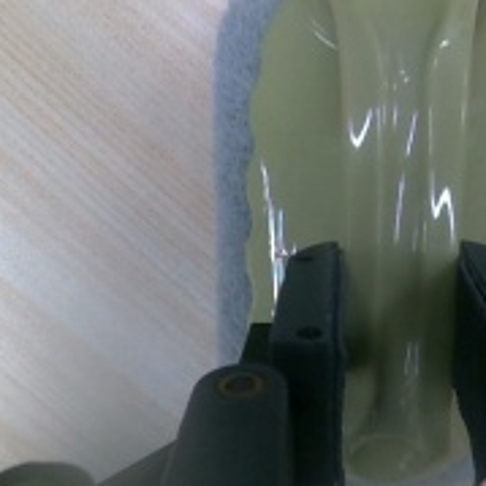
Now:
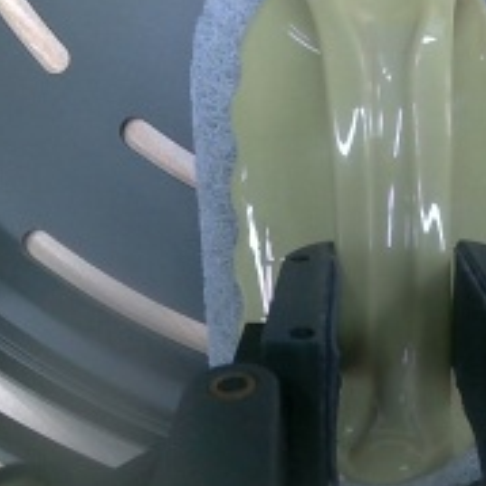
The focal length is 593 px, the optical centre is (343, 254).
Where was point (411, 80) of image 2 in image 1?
moved
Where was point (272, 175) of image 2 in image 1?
moved
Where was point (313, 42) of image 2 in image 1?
moved
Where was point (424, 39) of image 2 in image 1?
moved
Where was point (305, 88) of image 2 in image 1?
moved
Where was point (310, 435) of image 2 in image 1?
on the gripper
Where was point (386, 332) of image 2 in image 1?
moved
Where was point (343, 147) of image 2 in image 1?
moved
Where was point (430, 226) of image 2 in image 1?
moved
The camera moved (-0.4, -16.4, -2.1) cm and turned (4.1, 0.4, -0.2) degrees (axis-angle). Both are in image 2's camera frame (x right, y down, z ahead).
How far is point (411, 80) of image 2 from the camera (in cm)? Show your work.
Same point in image 1: it moved, so can't triangulate
Depth by eye ≈ 9.2 cm
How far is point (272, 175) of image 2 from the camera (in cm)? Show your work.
Same point in image 1: it moved, so can't triangulate
Depth by eye ≈ 10.6 cm
